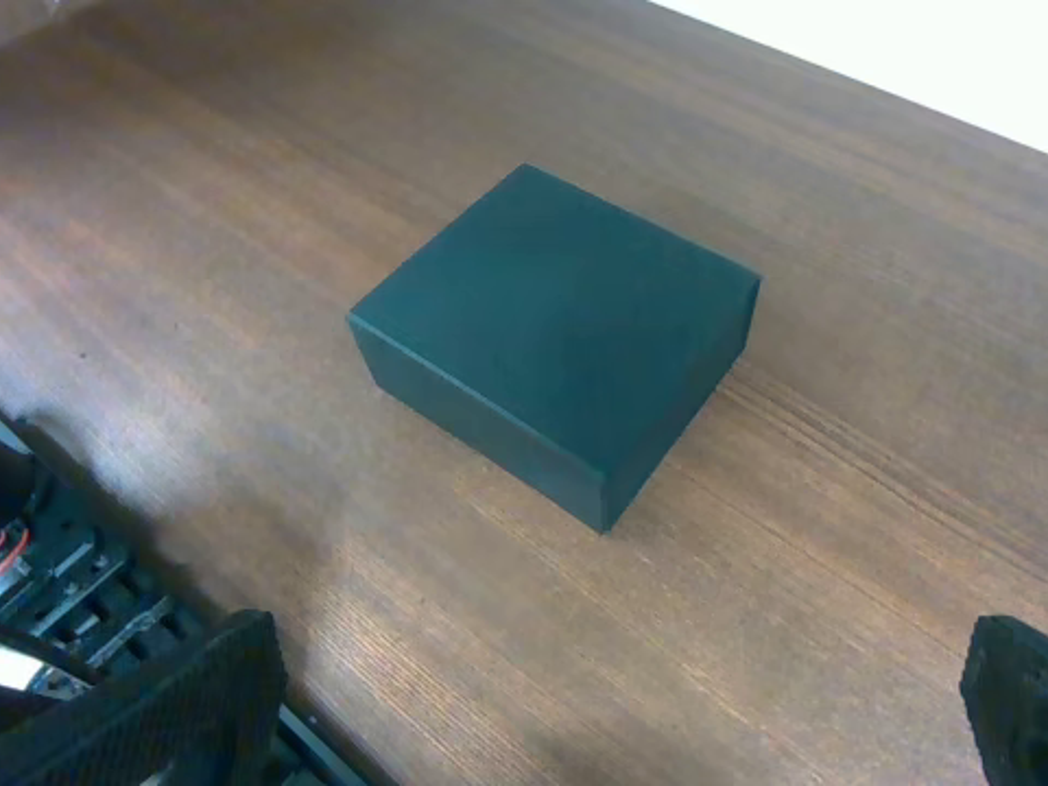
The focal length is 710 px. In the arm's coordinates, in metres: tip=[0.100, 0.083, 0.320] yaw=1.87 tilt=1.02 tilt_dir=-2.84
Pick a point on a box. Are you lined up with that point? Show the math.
Box: at (553, 328)
Where the gripper would land if lowered straight down: below the image
Gap right in the image ~ -0.045 m
Gap up in the image ~ 0.256 m
Image right, in the arm's axes = (cos(yaw), sin(yaw)) = (cos(1.87), sin(1.87)) = (-0.295, 0.956)
Image up, in the arm's axes = (-sin(yaw), cos(yaw)) = (-0.956, -0.295)
Move = gap right * image right + gap up * image up = -0.045 * (-0.295, 0.956) + 0.256 * (-0.956, -0.295) = (-0.231, -0.119) m
Target = tip + move = (0.100, 0.083) + (-0.231, -0.119) = (-0.131, -0.036) m
Length of the move = sqrt((-0.231)**2 + (-0.119)**2) = 0.260 m
Lined up (within 0.02 m)? 0.260 >= 0.02, so no
